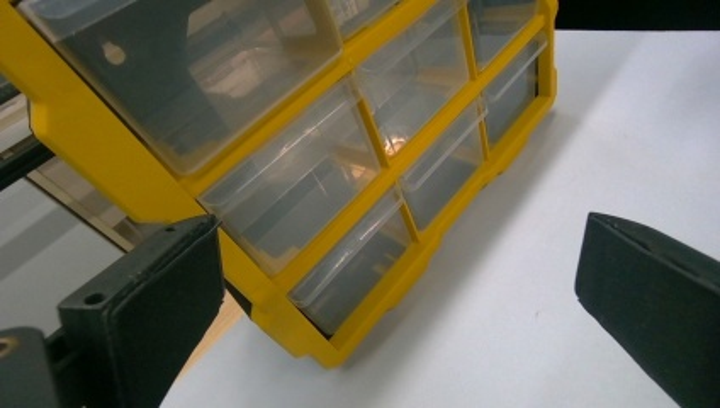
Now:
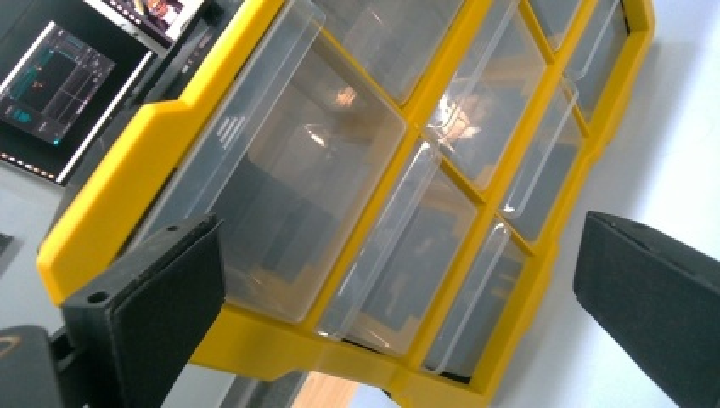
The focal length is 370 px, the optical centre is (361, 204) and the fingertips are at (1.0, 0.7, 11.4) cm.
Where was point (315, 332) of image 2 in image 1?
[197, 198]
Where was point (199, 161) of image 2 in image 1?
out of view
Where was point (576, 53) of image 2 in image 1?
[494, 81]
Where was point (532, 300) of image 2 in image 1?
[405, 281]
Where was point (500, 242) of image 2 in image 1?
[391, 205]
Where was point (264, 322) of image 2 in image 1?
[153, 155]
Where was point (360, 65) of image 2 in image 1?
out of view
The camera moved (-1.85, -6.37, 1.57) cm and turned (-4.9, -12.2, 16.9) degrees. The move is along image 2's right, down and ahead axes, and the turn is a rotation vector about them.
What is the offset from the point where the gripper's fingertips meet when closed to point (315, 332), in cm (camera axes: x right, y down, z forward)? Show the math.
In image 1: (197, 198)
Lens distortion: small
With the camera's turn undone = (197, 198) rotated by (4.9, 12.2, -16.9) degrees = (284, 202)
Parallax in y = 202 − 332 = -130 px
Pixels from centre = 202 − 204 = -2 px
Depth = (focal length × move down − pixels from centre × move ahead) ÷ parallax = (370 × (-6.37) − (-2) × 1.57) ÷ (-130) = (-2356.9 − (-3.14)) ÷ (-130) = -2353.76 ÷ (-130) = 18.1 cm
Right of the camera = (x − centre x) × depth ÷ focal length = (315 − 361) × 18.1 ÷ 370 = -2.3 cm
Down from the camera = (y − centre y) × depth ÷ focal length = (332 − 204) × 18.1 ÷ 370 = 6.3 cm
Offset = (right, down, depth) − fingertips = (-2.3, 6.3, 18.1) − (1.0, 0.7, 11.4) = (-3.3, 5.6, 6.7) cm
Between the fingers? no
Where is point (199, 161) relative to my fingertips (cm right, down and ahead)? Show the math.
In image 1: out of view, so can't triangulate
Depth ≈ 12.5 cm
Right of the camera = (x − centre x) × depth ÷ focal length = (199 − 361) × 12.5 ÷ 370 = -5.5 cm
Down from the camera = (y − centre y) × depth ÷ focal length = (161 − 204) × 12.5 ÷ 370 = -1.5 cm
Offset = (right, down, depth) − fingertips = (-5.5, -1.5, 12.5) − (1.0, 0.7, 11.4) = (-6.5, -2.2, 1.1) cm
Between the fingers? no
